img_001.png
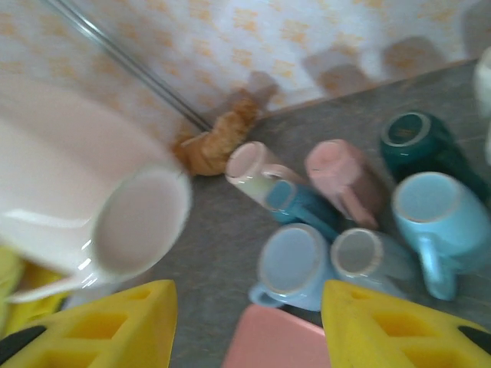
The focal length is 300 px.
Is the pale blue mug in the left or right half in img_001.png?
right

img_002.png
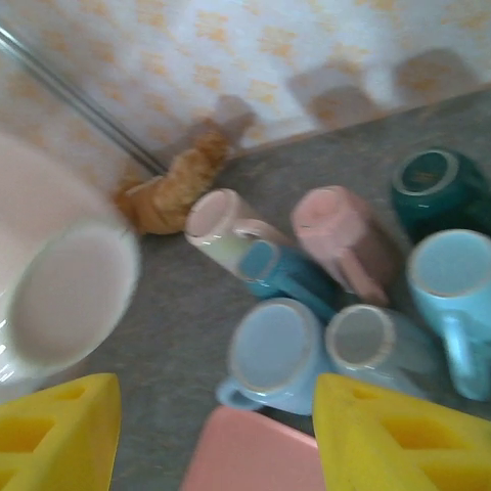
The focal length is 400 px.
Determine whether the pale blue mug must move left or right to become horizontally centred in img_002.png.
left

